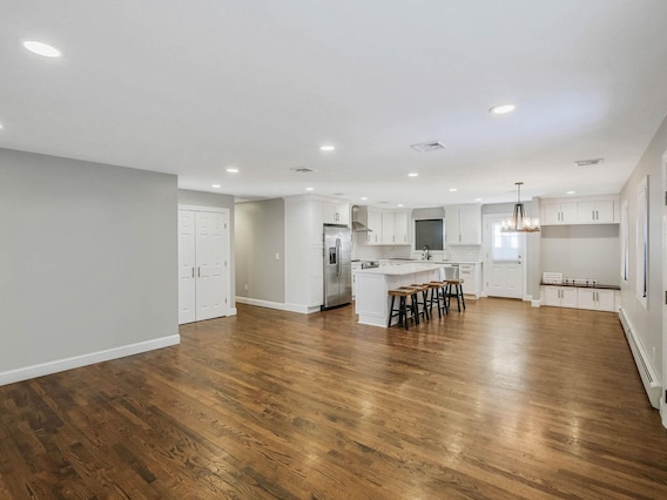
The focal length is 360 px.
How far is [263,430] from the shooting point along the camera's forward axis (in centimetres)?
282

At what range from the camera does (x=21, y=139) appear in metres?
3.57

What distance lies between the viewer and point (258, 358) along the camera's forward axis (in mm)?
4610

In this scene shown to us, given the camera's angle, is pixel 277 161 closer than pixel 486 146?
No

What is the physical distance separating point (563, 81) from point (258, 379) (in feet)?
12.3

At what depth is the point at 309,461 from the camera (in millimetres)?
2391

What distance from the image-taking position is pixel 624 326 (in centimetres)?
578

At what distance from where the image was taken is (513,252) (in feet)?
29.5

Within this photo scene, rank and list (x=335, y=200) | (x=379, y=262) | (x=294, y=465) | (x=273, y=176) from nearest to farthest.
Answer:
(x=294, y=465) < (x=273, y=176) < (x=335, y=200) < (x=379, y=262)

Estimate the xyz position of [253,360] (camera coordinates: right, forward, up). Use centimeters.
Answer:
(-101, 452, -140)

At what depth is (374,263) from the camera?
9873 mm

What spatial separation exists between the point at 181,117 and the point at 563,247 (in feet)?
28.6

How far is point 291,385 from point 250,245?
535 centimetres

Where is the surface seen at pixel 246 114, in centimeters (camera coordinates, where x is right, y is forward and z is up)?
(-69, 283, 107)

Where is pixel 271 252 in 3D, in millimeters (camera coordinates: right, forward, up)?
(-1393, 8154, -68)

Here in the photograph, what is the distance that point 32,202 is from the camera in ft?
13.4

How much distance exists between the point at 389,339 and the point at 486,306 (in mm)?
3704

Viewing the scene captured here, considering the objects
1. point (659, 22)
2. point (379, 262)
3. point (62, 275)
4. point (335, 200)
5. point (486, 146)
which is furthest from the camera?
point (379, 262)

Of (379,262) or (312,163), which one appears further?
(379,262)

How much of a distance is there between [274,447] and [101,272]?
3435 millimetres

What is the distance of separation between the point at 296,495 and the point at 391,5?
2578 millimetres

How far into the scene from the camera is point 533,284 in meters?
8.17

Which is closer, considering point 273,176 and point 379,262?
point 273,176
